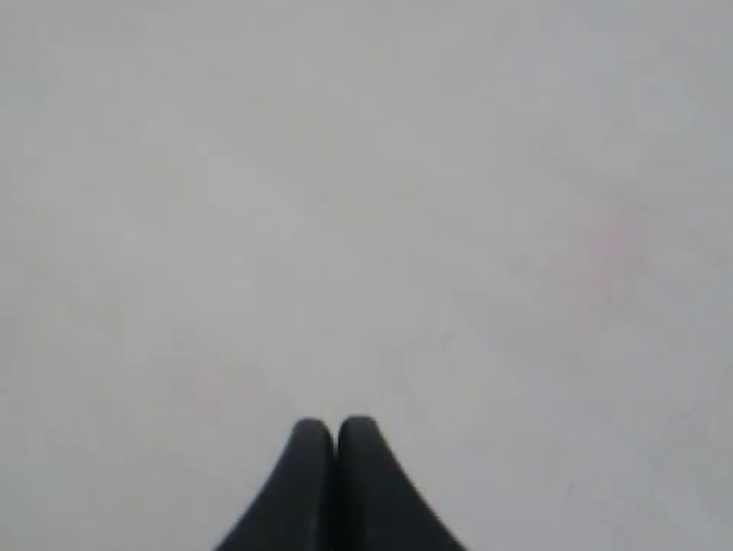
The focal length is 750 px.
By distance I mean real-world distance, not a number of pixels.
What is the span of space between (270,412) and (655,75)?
0.909 ft

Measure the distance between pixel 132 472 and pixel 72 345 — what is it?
3.09 inches

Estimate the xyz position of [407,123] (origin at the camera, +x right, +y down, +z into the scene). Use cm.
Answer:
(2.3, -8.6, 42.9)

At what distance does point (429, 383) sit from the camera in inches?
14.73

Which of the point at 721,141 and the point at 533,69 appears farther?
the point at 533,69

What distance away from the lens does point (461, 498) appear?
0.35m

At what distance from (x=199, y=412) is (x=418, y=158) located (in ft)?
0.59

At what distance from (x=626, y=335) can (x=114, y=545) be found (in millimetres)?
267

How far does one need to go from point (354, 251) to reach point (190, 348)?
0.329ft

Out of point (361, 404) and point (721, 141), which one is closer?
point (361, 404)

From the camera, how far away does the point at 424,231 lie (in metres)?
0.40

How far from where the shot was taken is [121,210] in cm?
42.8

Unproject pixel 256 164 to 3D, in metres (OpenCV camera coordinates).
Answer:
(-0.063, -0.064, 0.430)

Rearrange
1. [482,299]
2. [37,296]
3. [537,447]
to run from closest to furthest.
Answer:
[537,447], [482,299], [37,296]

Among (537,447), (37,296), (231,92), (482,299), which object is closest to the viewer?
(537,447)

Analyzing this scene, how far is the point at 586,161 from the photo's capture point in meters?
0.41

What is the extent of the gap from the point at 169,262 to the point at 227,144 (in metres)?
0.08

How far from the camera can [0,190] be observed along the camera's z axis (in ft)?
1.45

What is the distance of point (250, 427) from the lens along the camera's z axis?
37.5cm

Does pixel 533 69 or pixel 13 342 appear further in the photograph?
pixel 533 69

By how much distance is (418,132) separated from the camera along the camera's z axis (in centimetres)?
42.6

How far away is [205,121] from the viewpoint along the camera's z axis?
0.45 meters

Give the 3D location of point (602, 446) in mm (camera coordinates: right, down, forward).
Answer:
(109, 79, 356)
